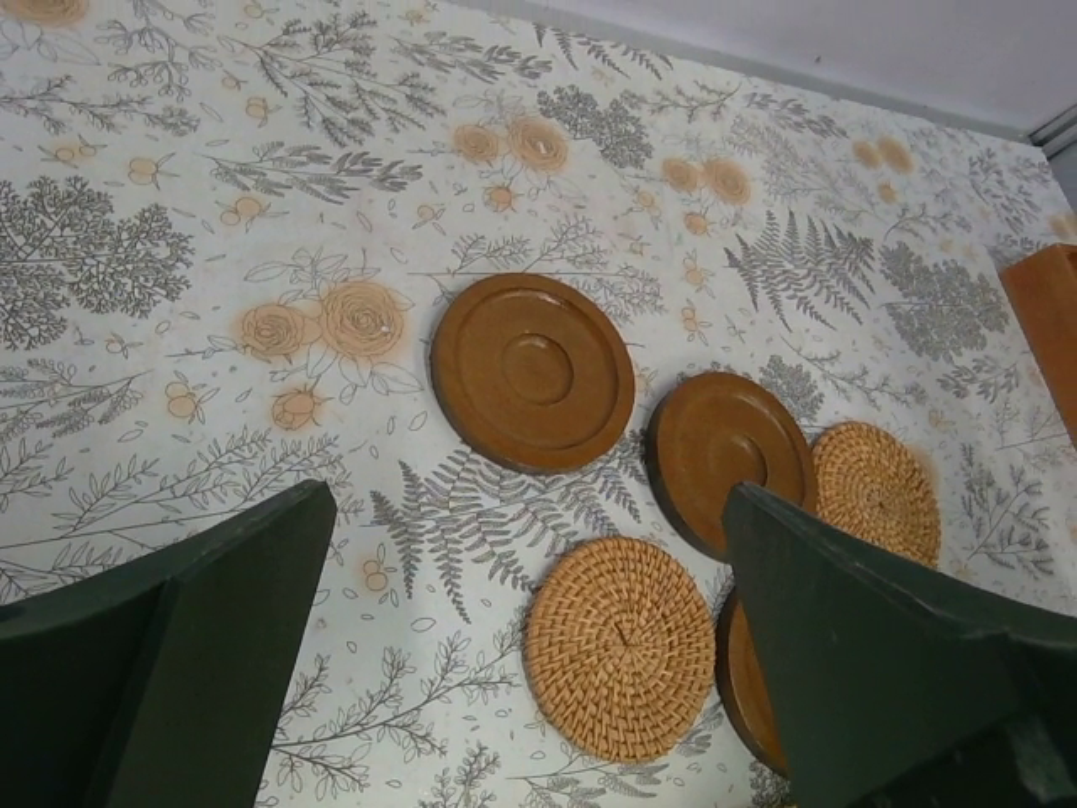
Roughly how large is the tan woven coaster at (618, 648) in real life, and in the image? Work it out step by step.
Actual span ≈ 9.8 cm
Opposite edges: (565, 737), (675, 561)
Span in pixels = sqrt((675 - 565)^2 + (737 - 561)^2) = 208 px
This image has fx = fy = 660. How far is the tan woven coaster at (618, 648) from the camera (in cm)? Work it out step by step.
Distance from the camera = focal length * actual span / span in pixels = 660 * 9.8 / 208 = 31.1 cm
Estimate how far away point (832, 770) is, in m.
0.10
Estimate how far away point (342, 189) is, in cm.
33.8
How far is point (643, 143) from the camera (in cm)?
44.3
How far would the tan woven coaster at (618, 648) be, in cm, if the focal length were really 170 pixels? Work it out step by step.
Distance from the camera = focal length * actual span / span in pixels = 170 * 9.8 / 208 = 8.0 cm
